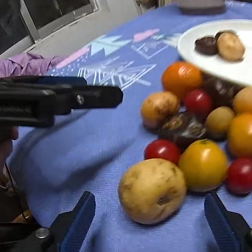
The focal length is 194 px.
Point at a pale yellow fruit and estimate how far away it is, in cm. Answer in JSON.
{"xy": [151, 190], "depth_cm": 11.5}
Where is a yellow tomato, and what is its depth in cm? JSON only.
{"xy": [201, 166], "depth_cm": 12.9}
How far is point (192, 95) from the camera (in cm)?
18.7
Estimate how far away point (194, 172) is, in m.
0.13
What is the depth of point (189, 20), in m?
0.46
